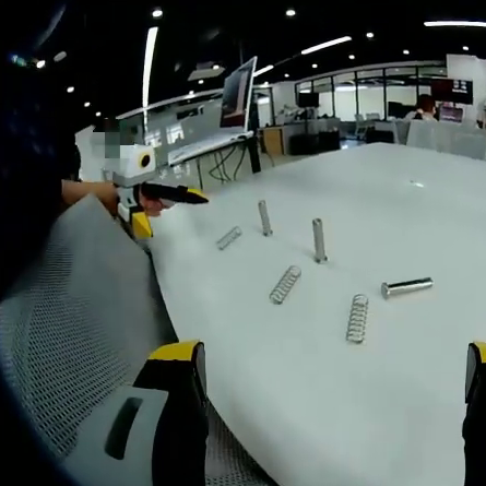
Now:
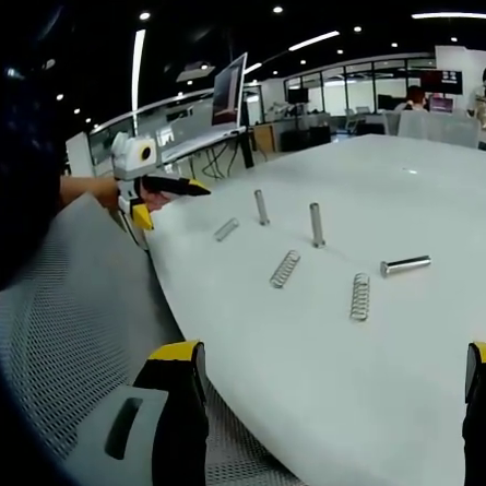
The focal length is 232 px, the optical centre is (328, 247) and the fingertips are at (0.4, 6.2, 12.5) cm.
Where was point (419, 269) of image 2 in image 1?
[421, 291]
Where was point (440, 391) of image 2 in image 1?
[438, 403]
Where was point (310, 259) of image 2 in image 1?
[311, 275]
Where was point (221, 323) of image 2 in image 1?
[219, 337]
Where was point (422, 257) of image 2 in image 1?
[424, 279]
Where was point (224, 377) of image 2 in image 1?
[223, 381]
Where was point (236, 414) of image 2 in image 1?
[230, 427]
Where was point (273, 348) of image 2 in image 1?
[270, 366]
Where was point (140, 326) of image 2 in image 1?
[139, 331]
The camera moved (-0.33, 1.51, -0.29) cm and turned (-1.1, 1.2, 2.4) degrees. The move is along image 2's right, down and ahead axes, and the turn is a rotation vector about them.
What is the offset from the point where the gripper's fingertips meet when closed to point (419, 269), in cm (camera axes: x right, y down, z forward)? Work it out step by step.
Same point in image 1: (421, 291)
Lens distortion: too large to triangulate
Depth by eye ≈ 24.7 cm
Right of the camera ≈ 10.3 cm
Down from the camera ≈ 2.5 cm
From the fingertips = (right, down, depth) - fingertips = (10.3, 2.5, 24.7) - (0.4, 6.2, 12.5) = (9.9, -3.7, 12.2) cm
Between the fingers? no
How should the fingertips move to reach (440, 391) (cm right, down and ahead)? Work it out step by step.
Same point in image 1: (438, 403)
Lens distortion: too large to triangulate
Depth by eye ≈ 13.2 cm
Right of the camera ≈ 8.3 cm
Down from the camera ≈ 10.6 cm
From the fingertips = (right, down, depth) - fingertips = (8.3, 10.6, 13.2) - (0.4, 6.2, 12.5) = (7.9, 4.4, 0.7) cm
Between the fingers? no
